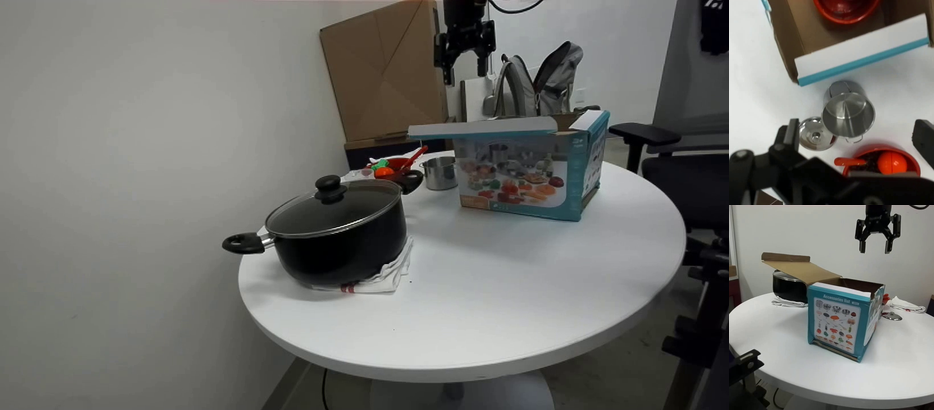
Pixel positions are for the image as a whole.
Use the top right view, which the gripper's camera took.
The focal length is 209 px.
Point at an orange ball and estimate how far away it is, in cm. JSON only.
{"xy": [892, 162], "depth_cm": 42.4}
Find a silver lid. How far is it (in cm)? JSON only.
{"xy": [816, 138], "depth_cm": 46.8}
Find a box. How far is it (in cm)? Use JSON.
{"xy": [861, 48], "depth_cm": 22.0}
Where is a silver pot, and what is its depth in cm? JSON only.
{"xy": [848, 111], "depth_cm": 43.3}
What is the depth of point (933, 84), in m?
0.403
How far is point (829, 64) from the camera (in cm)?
23.1
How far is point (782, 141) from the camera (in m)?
0.126
